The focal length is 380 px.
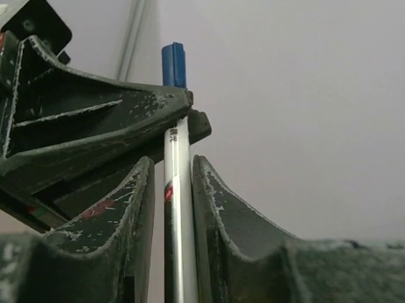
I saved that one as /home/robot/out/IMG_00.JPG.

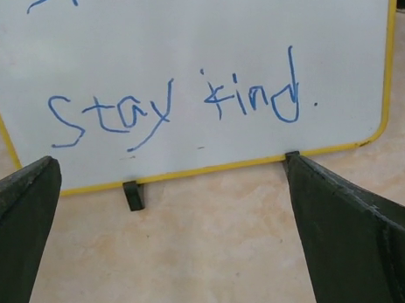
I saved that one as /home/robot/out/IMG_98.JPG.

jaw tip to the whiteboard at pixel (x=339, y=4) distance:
22 cm.
